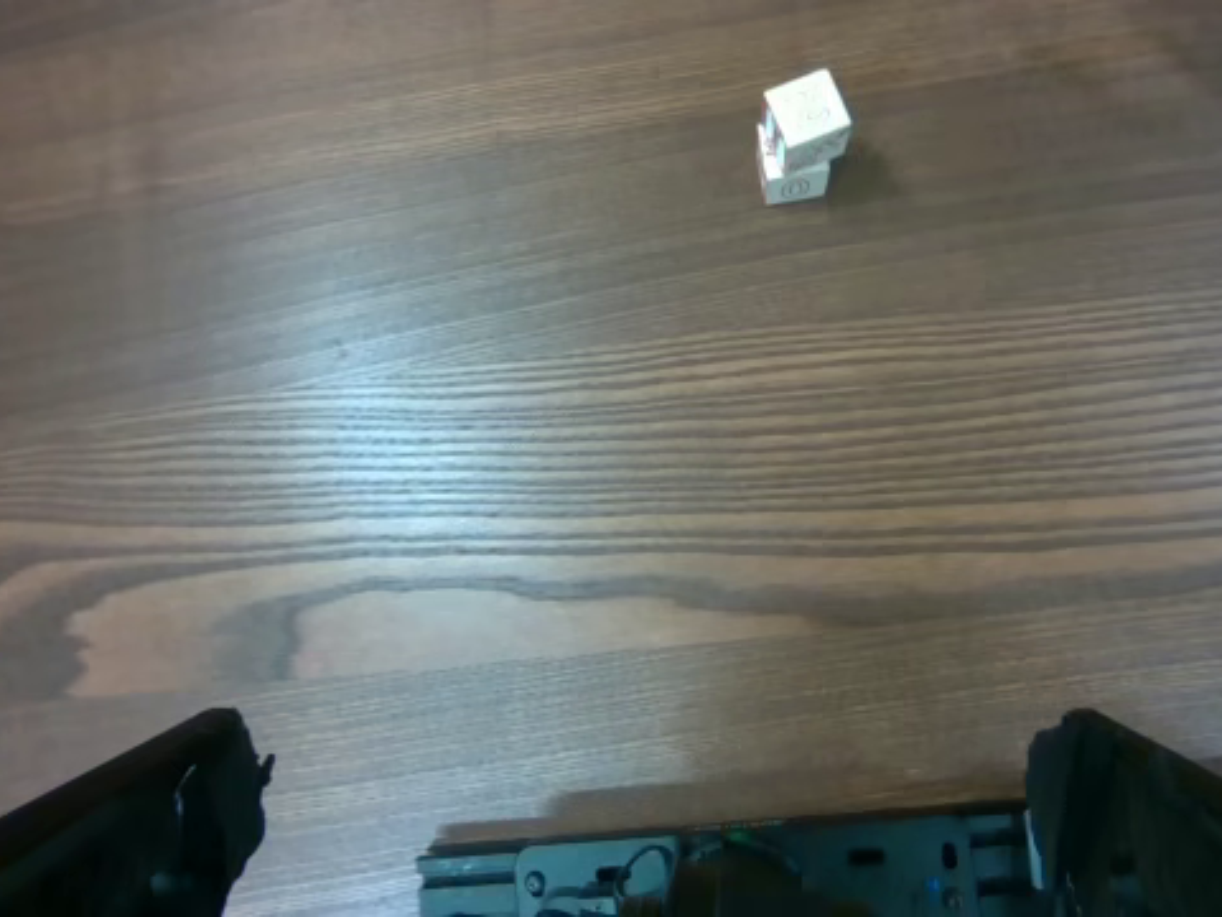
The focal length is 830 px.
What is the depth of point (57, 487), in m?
0.446
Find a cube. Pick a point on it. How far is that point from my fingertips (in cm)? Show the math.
Where the fingertips would meet: at (652, 753), depth ≈ 9.5 cm
Cube: at (803, 115), depth ≈ 36.1 cm
Ahead = object depth - fingertip depth = 36.1 - 9.5 = 26.6 cm
Right of the fingertips ≈ 6.4 cm
Down from the fingertips ≈ -18.5 cm
Total distance = √(ahead² + right² + down²) = √(26.6² + 6.4² + (-18.5)²) = 33.0 cm
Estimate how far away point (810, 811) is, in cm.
38.5
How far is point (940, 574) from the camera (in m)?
0.390
